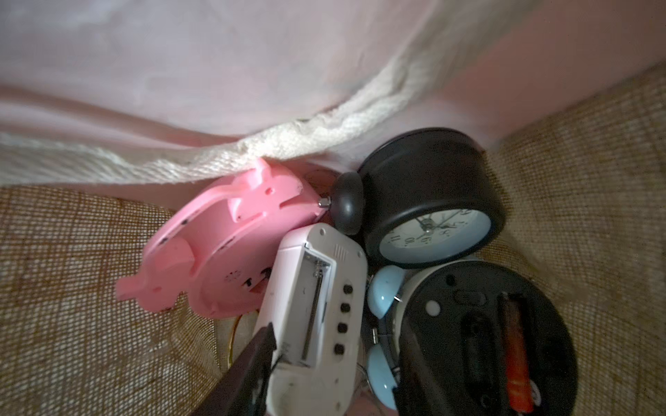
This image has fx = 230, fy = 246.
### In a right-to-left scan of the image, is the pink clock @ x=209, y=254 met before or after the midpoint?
After

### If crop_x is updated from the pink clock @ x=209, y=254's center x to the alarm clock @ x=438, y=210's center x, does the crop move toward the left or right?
Right

